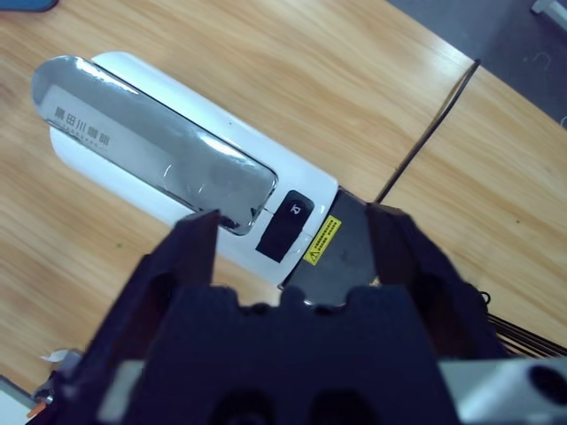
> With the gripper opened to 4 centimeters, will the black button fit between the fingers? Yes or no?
yes
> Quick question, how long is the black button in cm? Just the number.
4.8
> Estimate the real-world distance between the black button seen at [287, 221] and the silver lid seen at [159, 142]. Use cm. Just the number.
9.8
